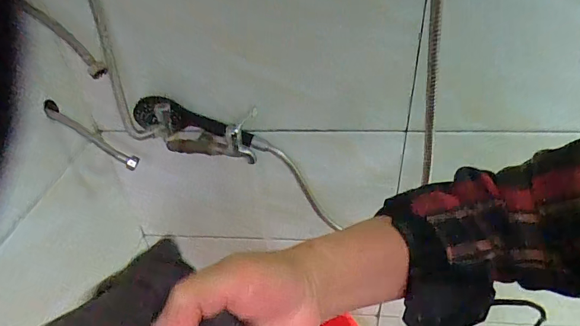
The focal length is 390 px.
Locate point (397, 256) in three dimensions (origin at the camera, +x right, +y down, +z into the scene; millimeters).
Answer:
(80, 69, 288)

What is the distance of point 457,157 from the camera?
72.5cm

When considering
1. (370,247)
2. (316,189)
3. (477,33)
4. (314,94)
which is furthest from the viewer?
(316,189)

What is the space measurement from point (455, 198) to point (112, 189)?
0.745 m

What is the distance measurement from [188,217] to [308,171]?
30.9 centimetres

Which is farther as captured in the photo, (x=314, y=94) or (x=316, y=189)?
(x=316, y=189)

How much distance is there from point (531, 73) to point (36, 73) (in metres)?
0.800

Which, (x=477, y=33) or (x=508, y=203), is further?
(x=477, y=33)

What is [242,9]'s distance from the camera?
57.2cm

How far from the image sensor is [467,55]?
59.0 centimetres

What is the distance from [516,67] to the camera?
642mm

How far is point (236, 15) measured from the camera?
1.918ft

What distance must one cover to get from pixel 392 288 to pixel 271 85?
19.40 inches

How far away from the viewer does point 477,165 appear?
0.742m

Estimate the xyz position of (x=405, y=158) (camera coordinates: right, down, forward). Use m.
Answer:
(0.222, -0.009, 0.746)

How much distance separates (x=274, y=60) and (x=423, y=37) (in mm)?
238

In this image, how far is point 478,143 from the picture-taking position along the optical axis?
70.8 cm

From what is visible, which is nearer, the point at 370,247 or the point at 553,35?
the point at 370,247

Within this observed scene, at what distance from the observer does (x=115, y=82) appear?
61.8 centimetres

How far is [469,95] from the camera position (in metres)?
0.675

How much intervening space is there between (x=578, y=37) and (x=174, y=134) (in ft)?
2.200

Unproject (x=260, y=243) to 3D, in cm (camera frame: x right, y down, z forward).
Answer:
(-7.3, 19.6, 94.3)

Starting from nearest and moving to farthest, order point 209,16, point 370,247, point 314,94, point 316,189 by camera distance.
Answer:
point 370,247 < point 209,16 < point 314,94 < point 316,189
